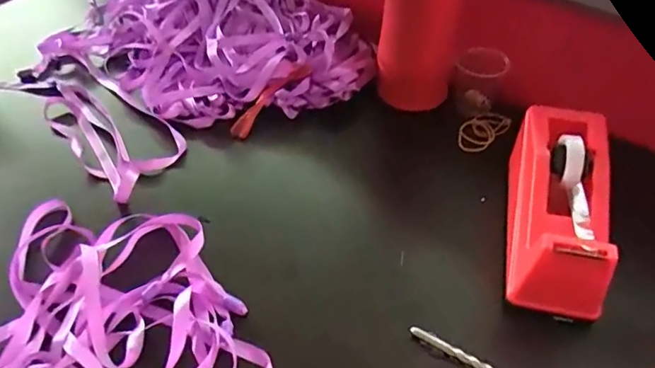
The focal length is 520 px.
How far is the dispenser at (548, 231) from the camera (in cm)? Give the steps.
Edges: (565, 108), (560, 316)
Actual span ≈ 14.7 cm
Apparent span = √((565 - 560)² + (316 - 108)²) = 208 px
Distance = focal length · actual span / apparent span = 520 · 14.7 / 208 = 36.8 cm
